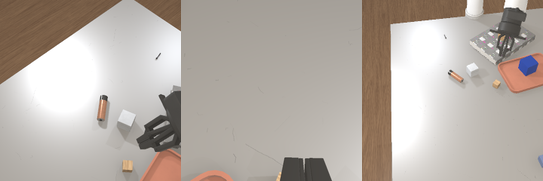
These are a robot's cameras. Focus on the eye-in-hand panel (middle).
the spot at [301, 97] distance from viewpoint = 33.8cm.
the spot at [350, 125] distance from viewpoint = 32.1cm.
the spot at [201, 102] distance from viewpoint = 33.0cm.
